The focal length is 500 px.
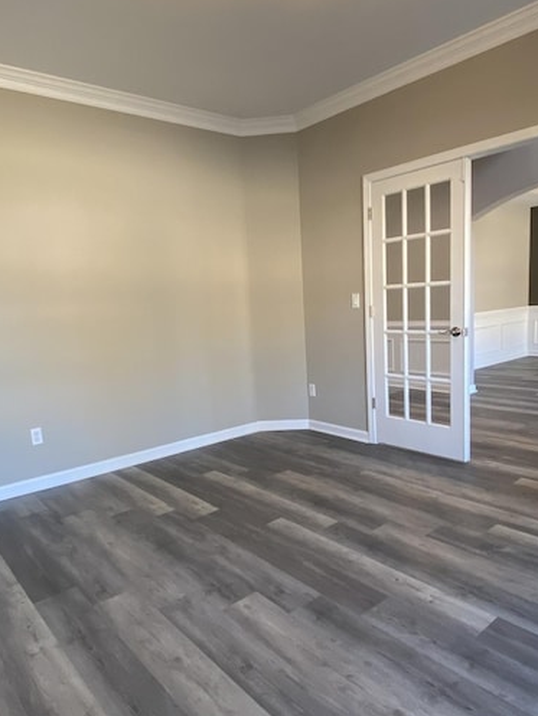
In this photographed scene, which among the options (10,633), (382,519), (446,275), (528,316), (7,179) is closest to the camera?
(10,633)

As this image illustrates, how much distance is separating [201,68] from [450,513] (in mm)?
3235

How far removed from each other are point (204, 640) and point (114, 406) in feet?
7.58

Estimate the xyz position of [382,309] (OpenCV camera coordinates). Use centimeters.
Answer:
(91, -38, 405)

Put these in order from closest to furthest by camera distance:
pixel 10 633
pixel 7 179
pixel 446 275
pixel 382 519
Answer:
pixel 10 633, pixel 382 519, pixel 7 179, pixel 446 275

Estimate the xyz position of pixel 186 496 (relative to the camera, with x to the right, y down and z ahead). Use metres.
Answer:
(-0.55, 0.93, 3.30)

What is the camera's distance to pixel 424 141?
360 cm

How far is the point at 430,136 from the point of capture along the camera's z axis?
11.7 ft

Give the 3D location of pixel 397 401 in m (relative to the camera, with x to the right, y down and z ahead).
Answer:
(1.06, 0.37, 4.14)

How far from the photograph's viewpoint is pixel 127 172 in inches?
153

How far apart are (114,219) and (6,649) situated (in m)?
2.90

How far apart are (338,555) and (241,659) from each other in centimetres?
81

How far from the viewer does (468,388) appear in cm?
362

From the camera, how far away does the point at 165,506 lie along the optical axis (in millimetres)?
3157

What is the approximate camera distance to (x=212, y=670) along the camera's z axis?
1.73 meters

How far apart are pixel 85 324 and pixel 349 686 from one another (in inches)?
116

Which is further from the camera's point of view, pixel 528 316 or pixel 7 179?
pixel 528 316

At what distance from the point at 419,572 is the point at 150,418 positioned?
2504mm

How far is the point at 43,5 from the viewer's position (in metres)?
2.65

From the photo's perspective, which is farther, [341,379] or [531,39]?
[341,379]

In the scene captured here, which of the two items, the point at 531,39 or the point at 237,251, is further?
the point at 237,251

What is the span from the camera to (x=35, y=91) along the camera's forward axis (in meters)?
3.45

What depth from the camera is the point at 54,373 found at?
359cm
